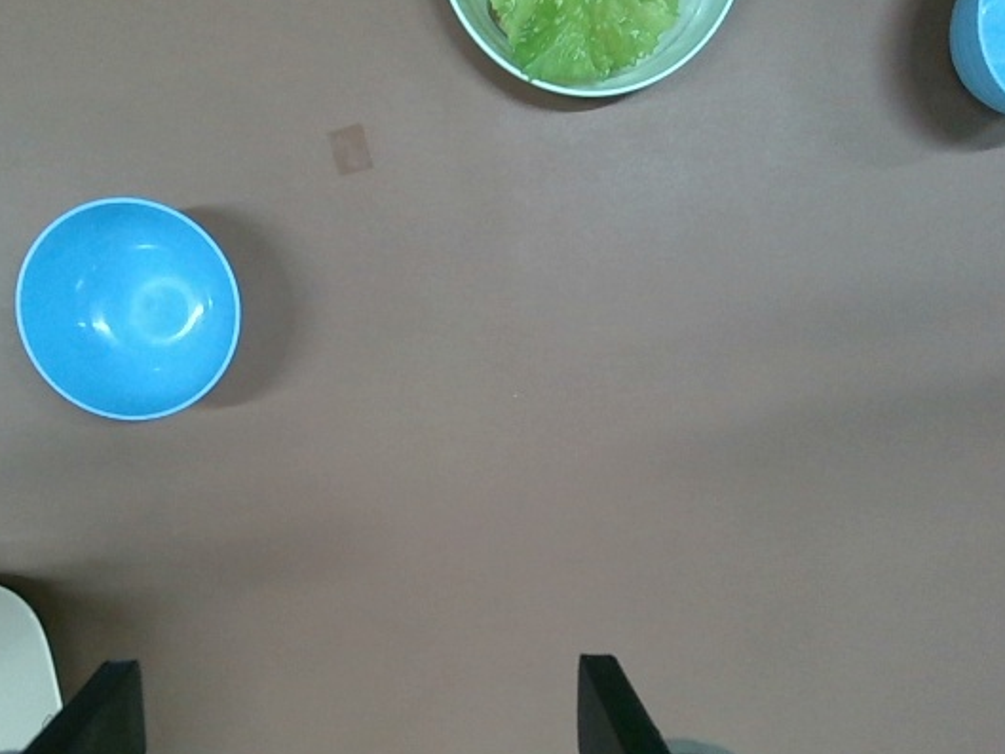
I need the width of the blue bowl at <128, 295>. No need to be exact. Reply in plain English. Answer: The real width of the blue bowl at <128, 295> is roughly 14 centimeters.
